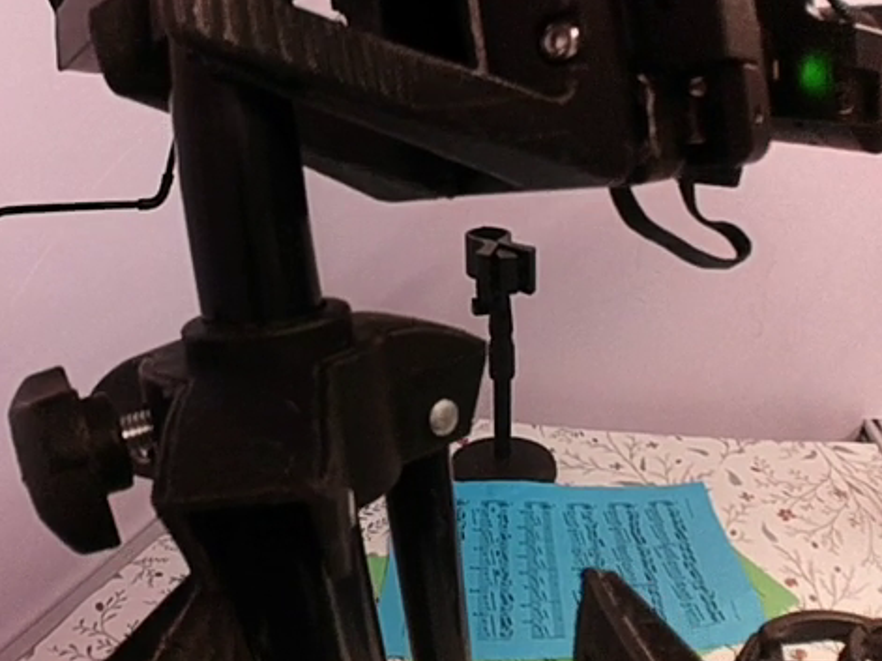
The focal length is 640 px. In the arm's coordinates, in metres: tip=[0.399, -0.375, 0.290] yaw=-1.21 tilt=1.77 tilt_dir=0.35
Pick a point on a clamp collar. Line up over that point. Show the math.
Clamp collar: pixel (309, 420)
Going straight down, the gripper lands at: (401, 603)
Offset right in the image ≈ -0.009 m
Offset up in the image ≈ -0.013 m, ignoring height (the point only appears above the landing spot because of the viewpoint)
Image right, in the arm's axes = (cos(yaw), sin(yaw)) = (cos(-1.21), sin(-1.21)) = (0.353, -0.936)
Image up, in the arm's axes = (-sin(yaw), cos(yaw)) = (0.936, 0.353)
Move = offset right × image right + offset up × image up = -0.009 × (0.353, -0.936) + (-0.013) × (0.936, 0.353) = (-0.015, 0.004) m
Target = tip + move = (0.399, -0.375) + (-0.015, 0.004) = (0.384, -0.371) m
Distance to move = √((-0.015)² + 0.004²) = 0.016 m
Lined up before the move (within 0.02 m)? 0.016 < 0.02, so yes
